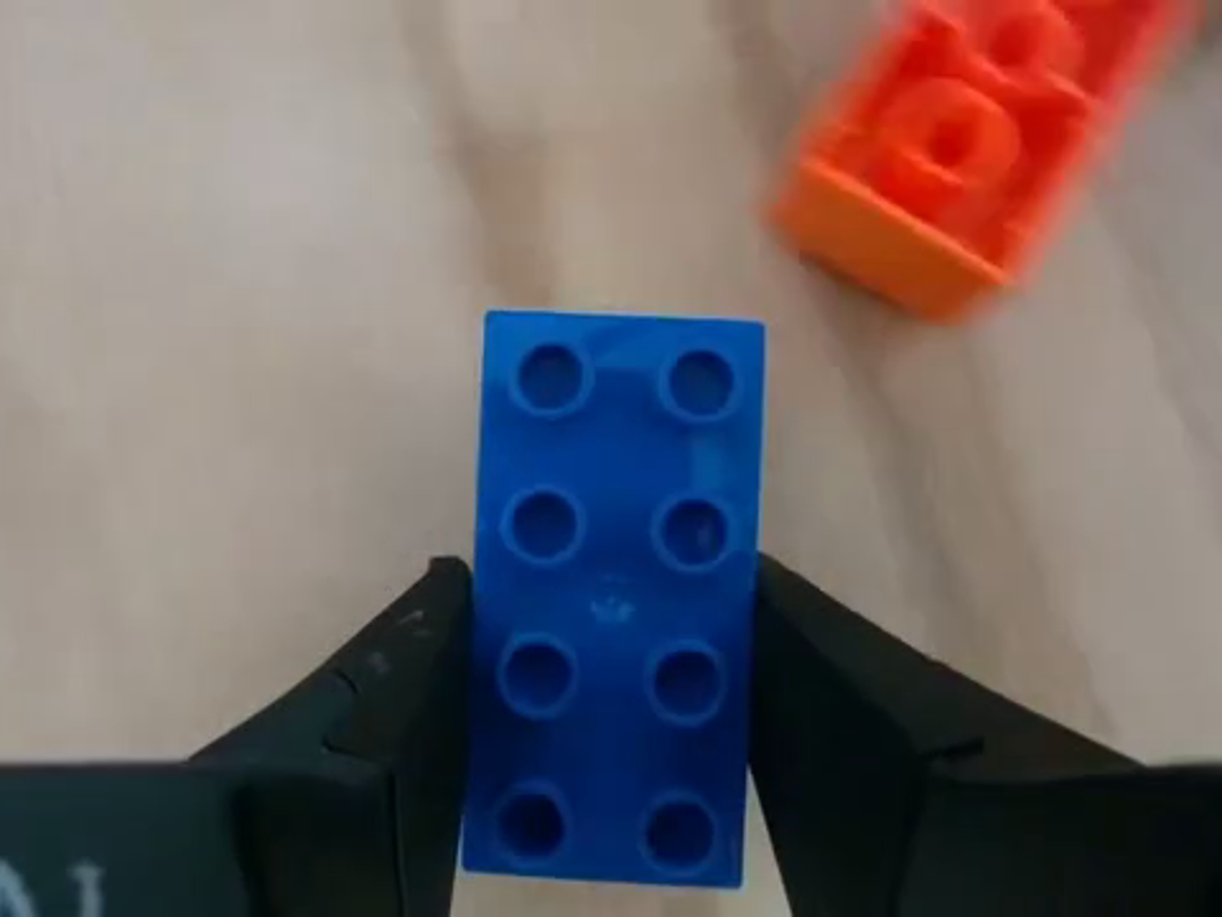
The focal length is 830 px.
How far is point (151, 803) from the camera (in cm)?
3.5
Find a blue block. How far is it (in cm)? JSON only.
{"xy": [619, 396], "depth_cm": 9.1}
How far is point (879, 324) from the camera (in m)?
0.13
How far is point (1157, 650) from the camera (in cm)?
11.8
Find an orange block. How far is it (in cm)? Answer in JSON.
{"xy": [968, 115], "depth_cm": 10.5}
